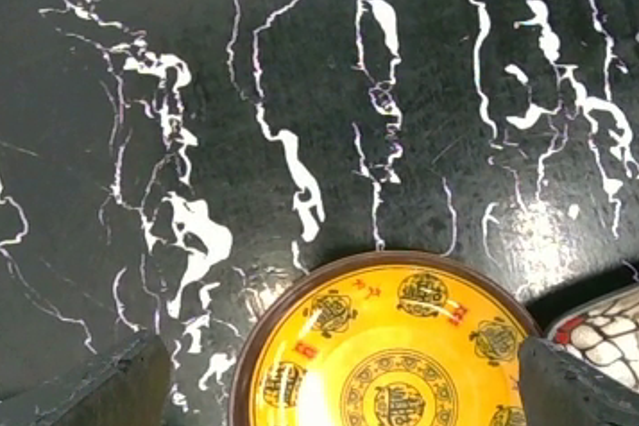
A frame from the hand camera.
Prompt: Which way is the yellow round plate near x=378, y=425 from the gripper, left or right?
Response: Looks like right.

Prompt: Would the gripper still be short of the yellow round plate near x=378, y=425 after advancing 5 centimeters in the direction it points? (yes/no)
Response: yes

